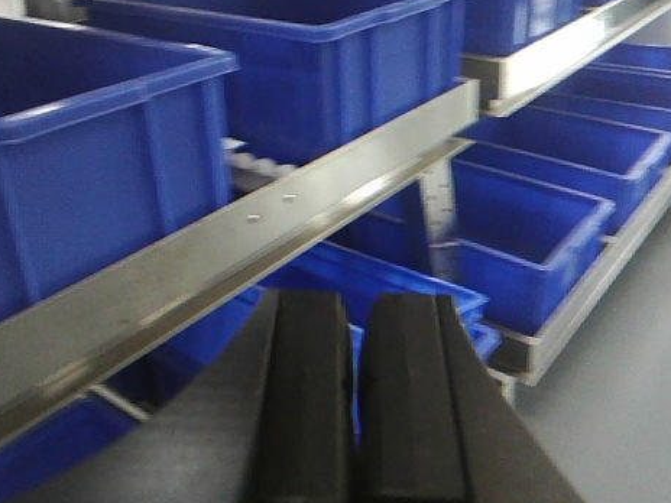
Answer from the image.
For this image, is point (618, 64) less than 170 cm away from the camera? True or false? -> false
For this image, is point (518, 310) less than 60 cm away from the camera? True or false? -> false
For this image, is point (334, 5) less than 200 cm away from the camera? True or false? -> true
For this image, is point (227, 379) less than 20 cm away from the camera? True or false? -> true
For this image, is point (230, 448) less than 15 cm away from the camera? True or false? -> true
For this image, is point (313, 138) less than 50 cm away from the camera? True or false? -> false
